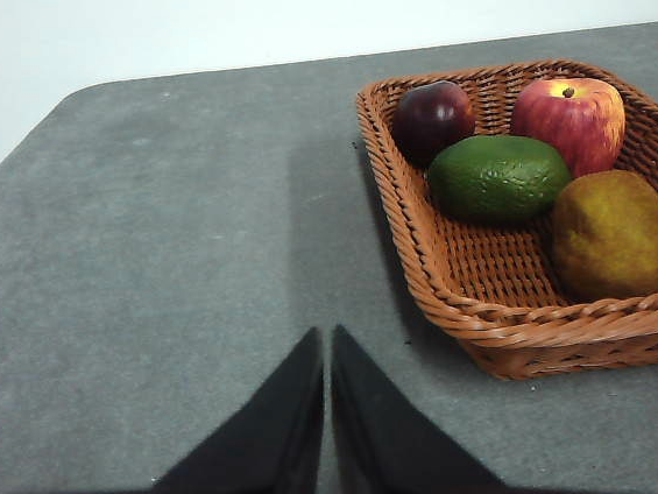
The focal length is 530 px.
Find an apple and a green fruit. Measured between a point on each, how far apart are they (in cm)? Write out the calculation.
Apple: pixel (573, 114), depth ≈ 32.9 cm
Green fruit: pixel (499, 178), depth ≈ 30.6 cm
Gap across the image ≈ 6.7 cm
Depth gap = 32.9 - 30.6 = 2.3 cm
Distance = √(gap across the image² + depth gap²) = √(6.7² + 2.3²) = 7.1 cm
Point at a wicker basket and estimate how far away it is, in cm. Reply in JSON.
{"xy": [483, 281], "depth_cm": 29.4}
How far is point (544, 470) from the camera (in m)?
0.214
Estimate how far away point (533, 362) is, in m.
0.229
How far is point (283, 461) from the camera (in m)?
0.074
